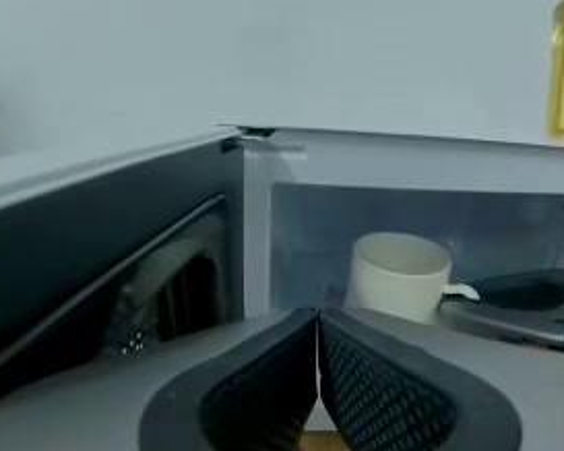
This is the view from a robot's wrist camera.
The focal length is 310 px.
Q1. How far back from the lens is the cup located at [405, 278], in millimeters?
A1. 207 mm

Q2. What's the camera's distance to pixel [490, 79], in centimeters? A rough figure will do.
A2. 30 cm

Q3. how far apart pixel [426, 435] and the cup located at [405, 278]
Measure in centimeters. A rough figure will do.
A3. 15 cm

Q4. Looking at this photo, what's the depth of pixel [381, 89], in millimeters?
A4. 333 mm

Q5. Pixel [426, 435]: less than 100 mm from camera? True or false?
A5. true

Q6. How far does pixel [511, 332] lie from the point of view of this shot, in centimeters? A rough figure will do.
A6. 17 cm

